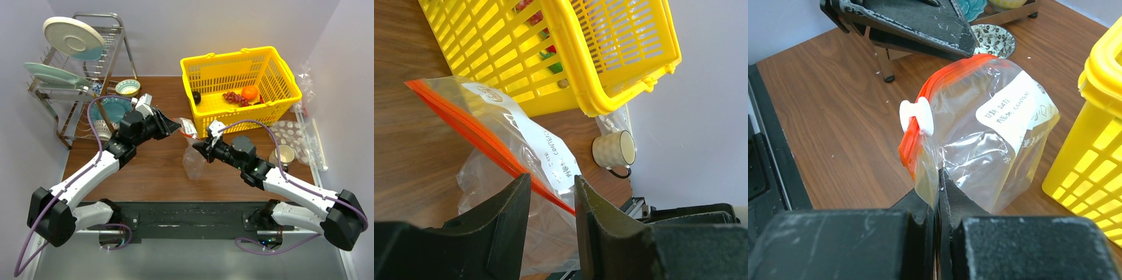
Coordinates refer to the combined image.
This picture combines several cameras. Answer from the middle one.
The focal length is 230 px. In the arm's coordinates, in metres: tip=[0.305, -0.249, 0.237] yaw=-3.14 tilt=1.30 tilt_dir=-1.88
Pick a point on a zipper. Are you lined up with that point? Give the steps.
Zipper: at (480, 131)
Spot straight below the gripper: (426, 197)
Offset right in the picture: about -0.029 m, ignoring height (the point only appears right of the landing spot because of the viewpoint)
Offset up in the picture: about 0.036 m
Picture right, in the arm's axes = (cos(yaw), sin(yaw)) = (cos(-3.14), sin(-3.14)) = (-1.000, -0.002)
Picture up, in the arm's axes = (-sin(yaw), cos(yaw)) = (0.002, -1.000)
Move = offset right * picture right + offset up * picture up = -0.029 * (-1.000, -0.002) + 0.036 * (0.002, -1.000) = (0.029, -0.036) m
Target = tip + move = (0.305, -0.249) + (0.029, -0.036) = (0.334, -0.285) m
Distance to move = sqrt(0.029^2 + (-0.036)^2) = 0.046 m
Lined up (within 0.02 m)? 0.046 >= 0.02, so no
